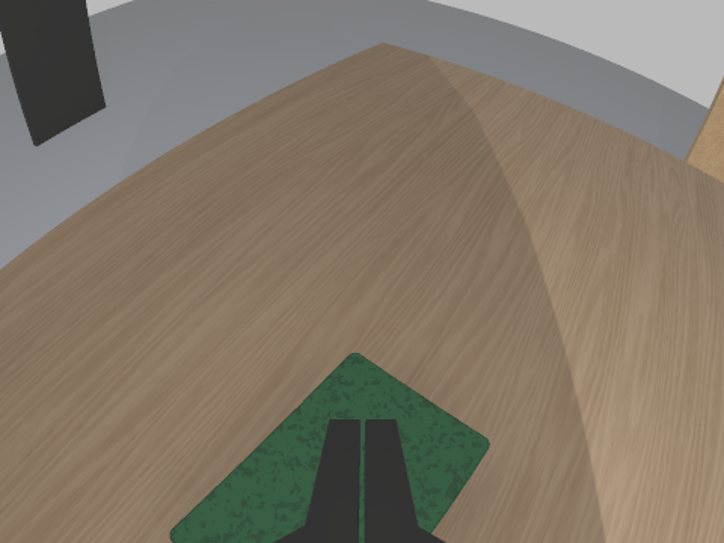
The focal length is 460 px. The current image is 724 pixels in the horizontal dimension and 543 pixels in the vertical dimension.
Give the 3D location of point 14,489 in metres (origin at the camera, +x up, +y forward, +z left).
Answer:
(-0.101, 0.153, 0.162)

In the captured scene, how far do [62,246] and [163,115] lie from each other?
2009 mm

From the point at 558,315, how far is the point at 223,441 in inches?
7.75

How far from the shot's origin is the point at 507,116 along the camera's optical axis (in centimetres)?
43.1

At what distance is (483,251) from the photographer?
288 mm

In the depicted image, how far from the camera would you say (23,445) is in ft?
0.554

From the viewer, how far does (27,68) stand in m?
1.523

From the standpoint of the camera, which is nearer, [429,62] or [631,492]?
[631,492]

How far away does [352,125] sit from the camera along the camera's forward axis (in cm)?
38.5

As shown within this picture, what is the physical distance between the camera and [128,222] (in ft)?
0.918

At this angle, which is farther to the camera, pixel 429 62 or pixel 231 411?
pixel 429 62

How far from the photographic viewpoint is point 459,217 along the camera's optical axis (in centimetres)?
30.9

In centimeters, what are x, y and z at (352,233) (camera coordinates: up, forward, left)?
(2.4, 28.9, 0.6)

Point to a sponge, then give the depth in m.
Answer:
(294, 451), 0.163 m

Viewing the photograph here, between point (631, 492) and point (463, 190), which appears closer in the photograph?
point (631, 492)

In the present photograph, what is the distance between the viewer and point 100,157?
1.710m

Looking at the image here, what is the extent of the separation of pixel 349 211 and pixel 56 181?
71.76 inches

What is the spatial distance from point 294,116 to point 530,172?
0.210 meters
